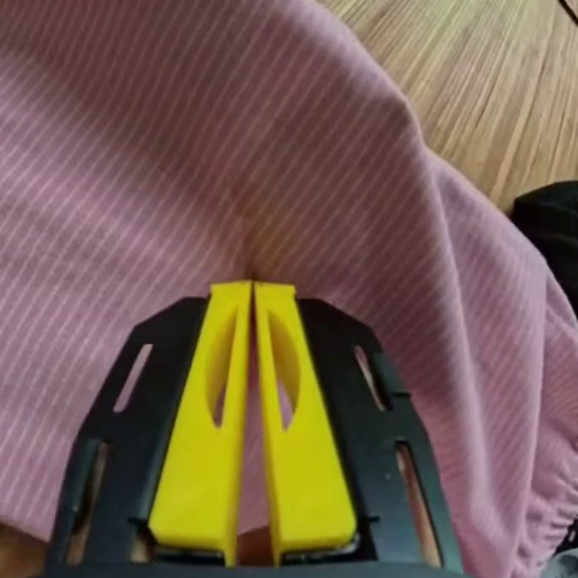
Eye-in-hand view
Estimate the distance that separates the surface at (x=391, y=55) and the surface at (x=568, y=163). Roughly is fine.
Approx. 230 millimetres
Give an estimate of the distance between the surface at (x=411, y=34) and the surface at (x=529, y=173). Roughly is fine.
Approx. 158 millimetres
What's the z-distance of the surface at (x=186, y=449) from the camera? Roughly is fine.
Approx. 70 millimetres
